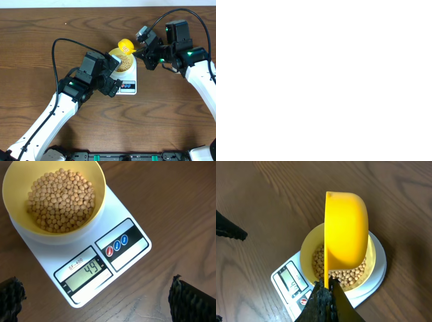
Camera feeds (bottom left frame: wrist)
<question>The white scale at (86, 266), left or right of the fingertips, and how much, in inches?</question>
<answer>Left by 0.6in.</answer>
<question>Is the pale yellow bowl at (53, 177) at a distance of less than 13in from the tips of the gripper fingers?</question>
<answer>Yes.</answer>
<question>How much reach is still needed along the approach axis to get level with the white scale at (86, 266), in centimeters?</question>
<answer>~12.0cm.</answer>
